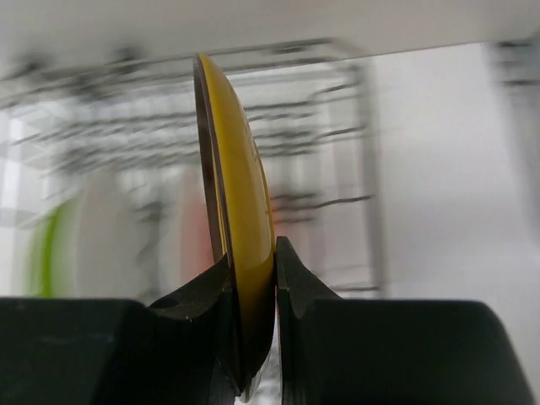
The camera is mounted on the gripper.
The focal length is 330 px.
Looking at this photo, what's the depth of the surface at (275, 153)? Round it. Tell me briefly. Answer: Approximately 17 in.
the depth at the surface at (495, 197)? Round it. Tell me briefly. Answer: About 16 in.
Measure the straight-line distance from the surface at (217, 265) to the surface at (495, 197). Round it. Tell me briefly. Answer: Close to 16 in.
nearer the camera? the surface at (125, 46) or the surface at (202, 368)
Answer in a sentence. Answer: The surface at (202, 368) is the nearer one.
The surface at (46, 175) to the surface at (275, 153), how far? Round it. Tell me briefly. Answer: Looks like 13 in.
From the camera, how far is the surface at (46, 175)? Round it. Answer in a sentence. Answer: The depth is 19 in.
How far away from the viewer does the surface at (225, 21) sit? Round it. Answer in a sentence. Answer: I'd say 15 in.
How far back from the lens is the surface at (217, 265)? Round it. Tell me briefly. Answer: Depth: 4 in.
